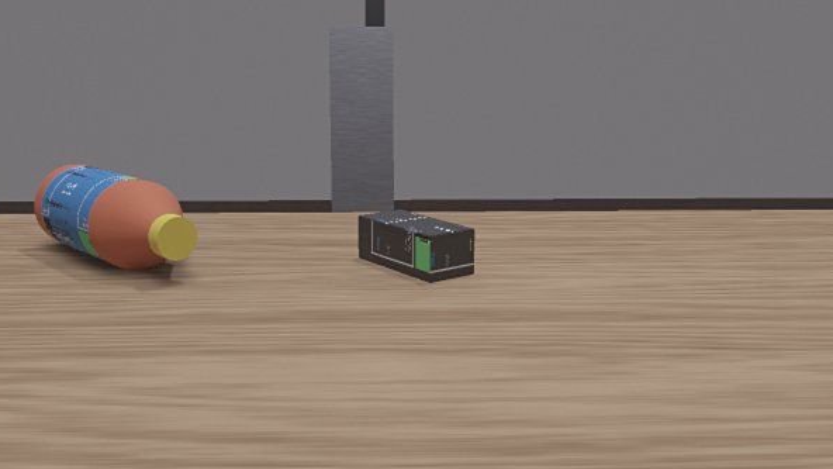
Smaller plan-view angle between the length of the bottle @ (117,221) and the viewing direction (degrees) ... 43
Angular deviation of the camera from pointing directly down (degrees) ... 77
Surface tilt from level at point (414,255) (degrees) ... 90
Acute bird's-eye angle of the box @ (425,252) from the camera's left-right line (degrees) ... 53
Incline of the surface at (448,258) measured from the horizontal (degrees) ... 90
